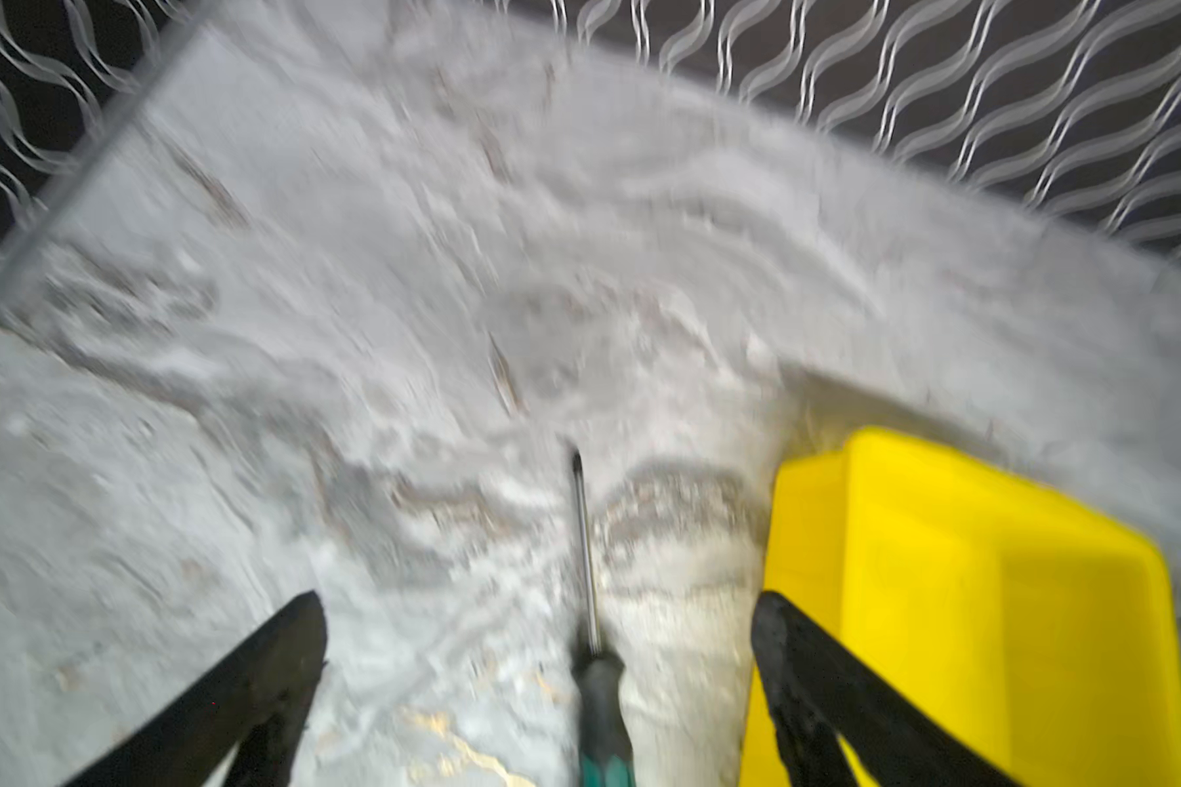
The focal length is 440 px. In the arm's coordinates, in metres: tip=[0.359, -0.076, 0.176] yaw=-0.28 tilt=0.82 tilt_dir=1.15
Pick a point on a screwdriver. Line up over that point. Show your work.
Screwdriver: pixel (605, 749)
Where the gripper would land: (496, 578)
Gap right in the image ≈ 0.053 m
Gap up in the image ≈ -0.071 m
Image right, in the arm's axes = (cos(yaw), sin(yaw)) = (cos(-0.28), sin(-0.28)) = (0.961, -0.276)
Image up, in the arm's axes = (-sin(yaw), cos(yaw)) = (0.276, 0.961)
Move = gap right · image right + gap up · image up = 0.053 · (0.961, -0.276) + (-0.071) · (0.276, 0.961) = (0.031, -0.083) m
New position = tip + move = (0.359, -0.076) + (0.031, -0.083) = (0.390, -0.159) m
Distance to move = √(0.031² + (-0.083)²) = 0.089 m
Lined up already (within 0.02 m)? 0.089 ≥ 0.02, so no
